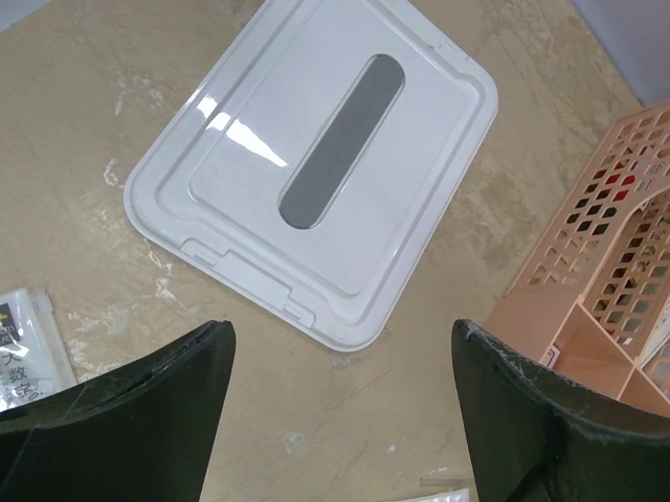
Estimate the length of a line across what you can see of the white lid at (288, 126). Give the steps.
Actual size: about 21.3 cm
Opposite edges: (207, 77), (440, 217)
Size in the image = sqrt((440 - 207)^2 + (217 - 77)^2) = 272 px
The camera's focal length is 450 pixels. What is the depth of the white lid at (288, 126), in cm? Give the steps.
Distance from the camera = focal length * actual size / size in the image = 450 * 21.3 / 272 = 35.2 cm
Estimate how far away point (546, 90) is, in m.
0.466
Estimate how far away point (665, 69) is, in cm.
49.7
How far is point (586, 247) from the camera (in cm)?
38.3
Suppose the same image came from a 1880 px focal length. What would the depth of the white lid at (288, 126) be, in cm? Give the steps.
Distance from the camera = focal length * actual size / size in the image = 1880 * 21.3 / 272 = 147.2 cm
